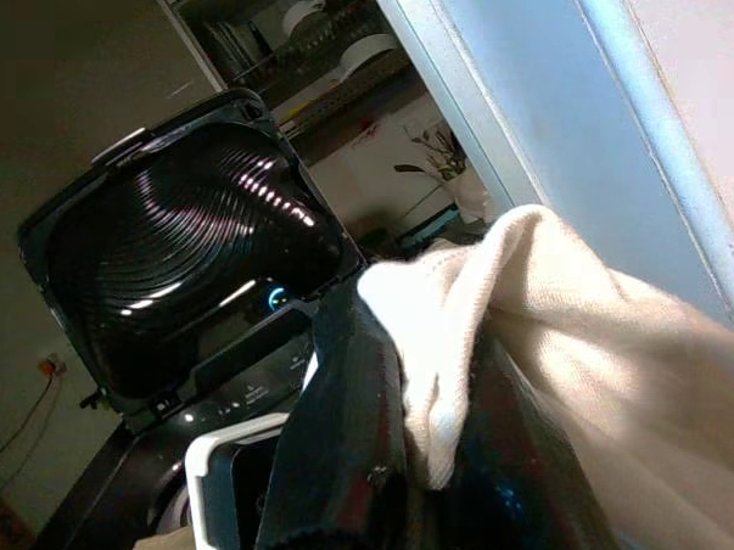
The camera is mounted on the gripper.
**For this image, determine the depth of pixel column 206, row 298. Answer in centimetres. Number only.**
70.3

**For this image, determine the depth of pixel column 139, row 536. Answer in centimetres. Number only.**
53.5

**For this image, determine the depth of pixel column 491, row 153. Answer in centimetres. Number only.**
33.1

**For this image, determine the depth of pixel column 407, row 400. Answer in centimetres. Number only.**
6.6

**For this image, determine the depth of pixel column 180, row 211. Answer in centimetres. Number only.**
71.2

